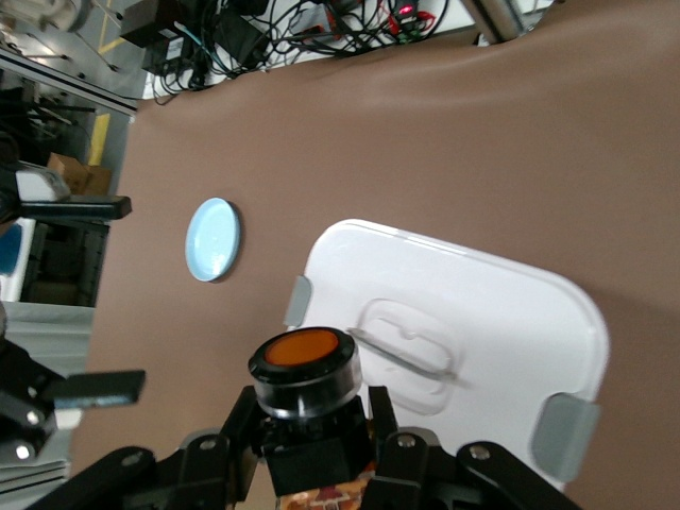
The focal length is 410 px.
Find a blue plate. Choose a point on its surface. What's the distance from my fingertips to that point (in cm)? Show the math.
Where the fingertips would meet: pixel (315, 406), depth ≈ 16.4 cm
Blue plate: pixel (214, 234), depth ≈ 90.2 cm
Ahead = object depth - fingertip depth = 90.2 - 16.4 = 73.8 cm
Right of the fingertips ≈ -27.1 cm
Down from the fingertips ≈ -10.9 cm
Straight-line distance = sqrt(ahead^2 + right^2 + down^2) = sqrt(73.8^2 + (-27.1)^2 + (-10.9)^2) = 79.4 cm
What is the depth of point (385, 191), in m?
0.642
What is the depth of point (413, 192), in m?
0.609
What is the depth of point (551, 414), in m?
0.318
